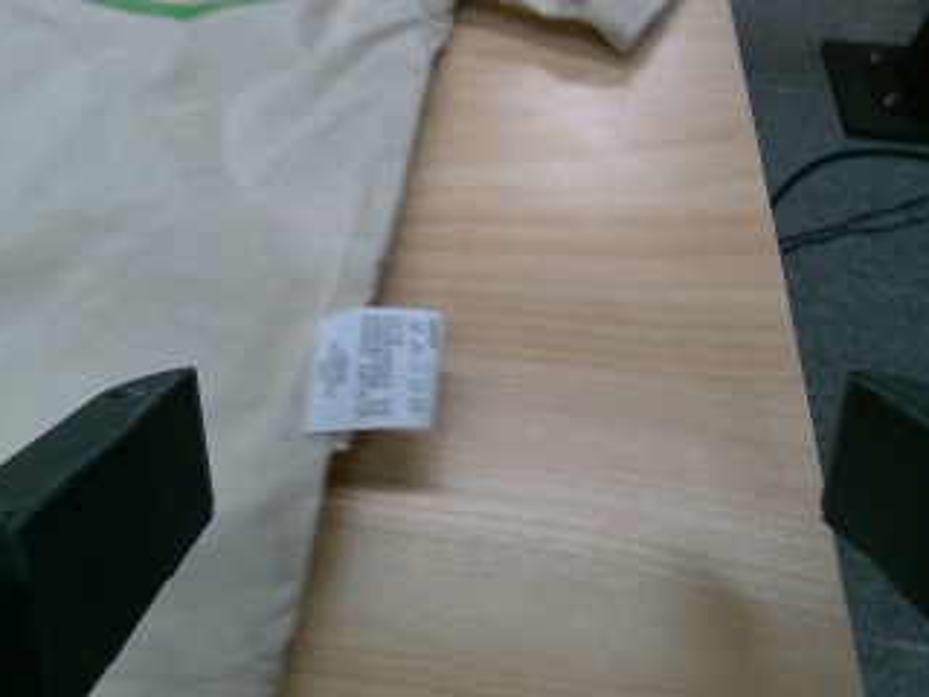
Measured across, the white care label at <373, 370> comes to 2.6 cm.
